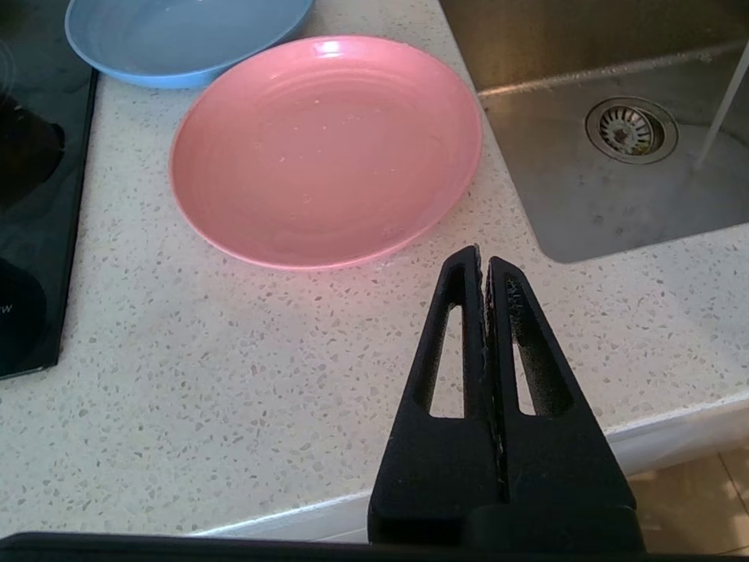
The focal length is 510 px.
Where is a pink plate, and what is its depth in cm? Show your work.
Location: (328, 139)
Edge pixels: (170, 166), (480, 138)
Size in pixels = √((480 - 170)² + (166 - 138)²) = 311 px
Real size ≈ 20.6 cm
Depth = focal length × real size / size in pixels = 510 × 20.6 / 311 = 33.8 cm
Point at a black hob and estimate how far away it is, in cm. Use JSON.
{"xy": [6, 178], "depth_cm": 36.7}
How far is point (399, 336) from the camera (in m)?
0.294
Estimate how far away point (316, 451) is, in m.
0.264
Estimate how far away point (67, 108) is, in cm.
40.3
